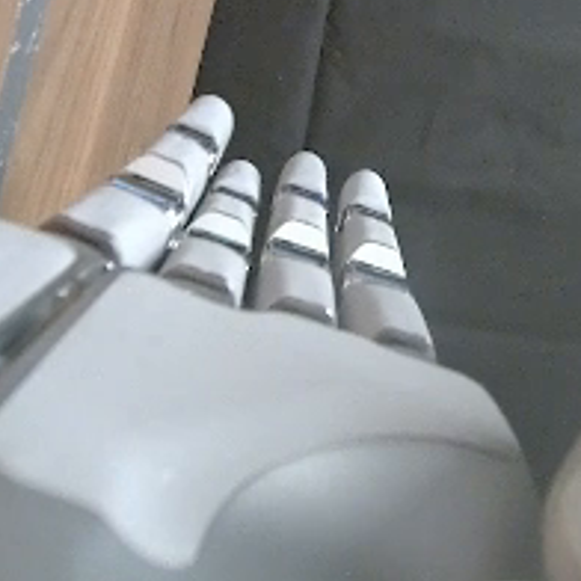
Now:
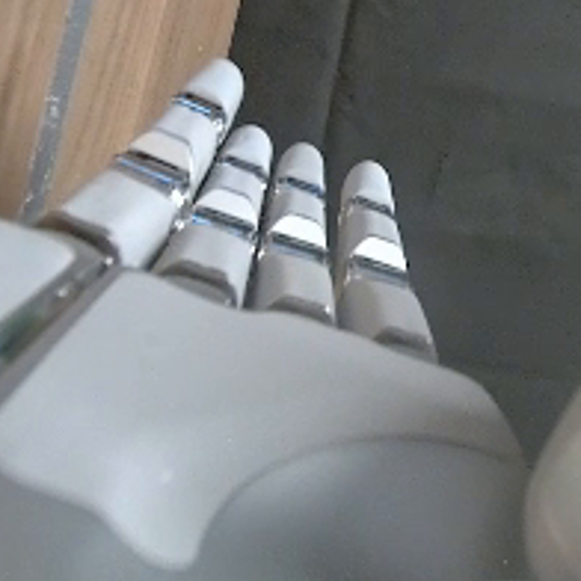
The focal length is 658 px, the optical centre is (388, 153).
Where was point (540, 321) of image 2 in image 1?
[536, 277]
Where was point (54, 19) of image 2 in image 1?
out of view
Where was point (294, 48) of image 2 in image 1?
out of view
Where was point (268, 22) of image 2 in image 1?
out of view
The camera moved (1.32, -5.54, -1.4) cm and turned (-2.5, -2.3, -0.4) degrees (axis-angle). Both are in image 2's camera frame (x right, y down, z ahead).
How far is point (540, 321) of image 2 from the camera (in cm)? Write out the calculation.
In image 1: (536, 277)
Lens distortion: small, but non-square pixels can throw off triangulation
Depth ~ 52.1 cm
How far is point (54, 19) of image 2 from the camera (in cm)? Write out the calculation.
In image 1: out of view, so can't triangulate
Depth ~ 22.6 cm
